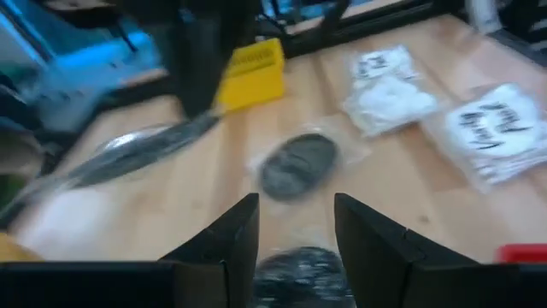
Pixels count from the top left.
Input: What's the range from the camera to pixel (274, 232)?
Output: 26.3 cm
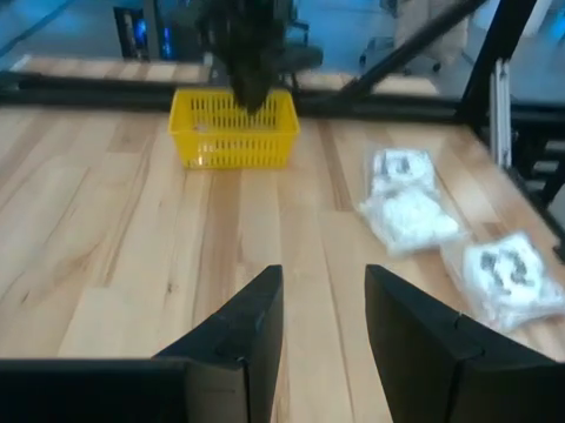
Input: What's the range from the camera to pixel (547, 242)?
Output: 41.9 cm
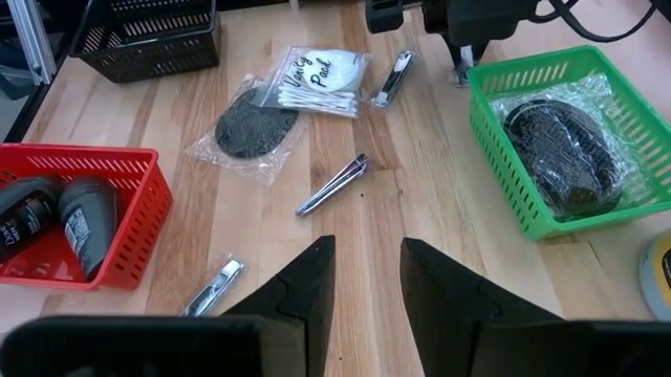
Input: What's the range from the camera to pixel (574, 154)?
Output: 25.0 cm
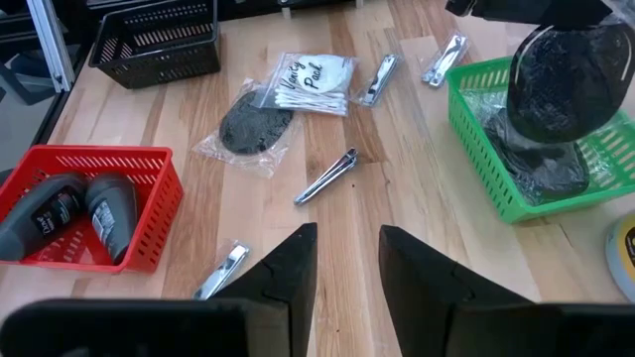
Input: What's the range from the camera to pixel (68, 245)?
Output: 30.3 cm
